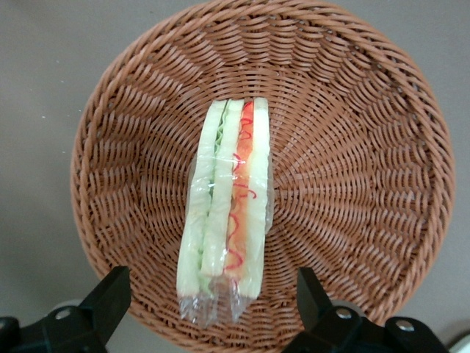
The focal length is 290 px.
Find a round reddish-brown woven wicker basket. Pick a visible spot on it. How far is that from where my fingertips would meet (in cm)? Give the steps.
Where the fingertips would meet: at (215, 271), depth ≈ 16.3 cm
Round reddish-brown woven wicker basket: at (344, 132), depth ≈ 24.4 cm
Forward = object depth − fingertip depth = 24.4 − 16.3 = 8.1 cm
Right of the fingertips ≈ 10.5 cm
Down from the fingertips ≈ -9.3 cm
Straight-line distance = √(forward² + right² + down²) = √(8.1² + 10.5² + (-9.3)²) = 16.2 cm
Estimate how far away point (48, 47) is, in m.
0.254
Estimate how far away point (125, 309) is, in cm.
14.2
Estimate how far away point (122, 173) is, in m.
0.250
